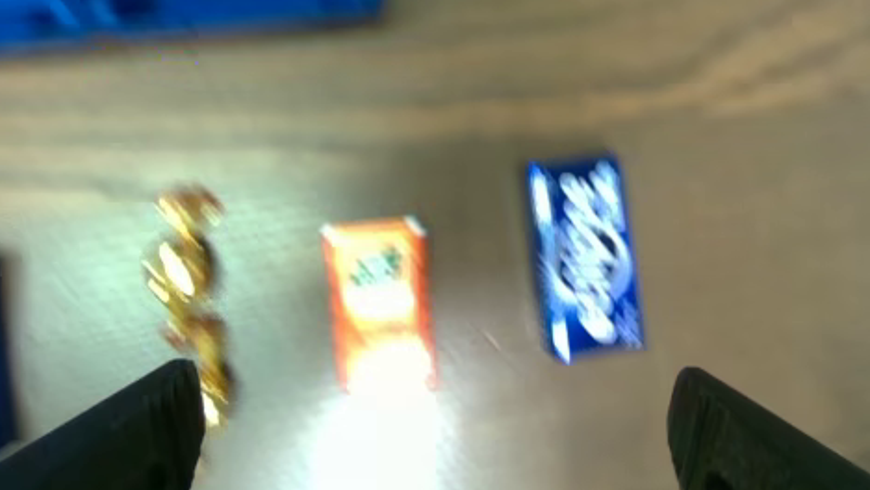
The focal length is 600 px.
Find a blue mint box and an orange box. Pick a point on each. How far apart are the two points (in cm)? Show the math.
Blue mint box: pixel (587, 264), depth ≈ 23.4 cm
Orange box: pixel (375, 255), depth ≈ 23.5 cm
Offset in the image plane ≈ 8.2 cm
Depth offset = 23.5 − 23.4 = 0.1 cm
Total distance = √(offset in the image plane² + depth offset²) = √(8.2² + 0.1²) = 8.2 cm
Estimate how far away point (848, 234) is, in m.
0.276
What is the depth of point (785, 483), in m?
0.062
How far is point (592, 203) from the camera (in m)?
0.236
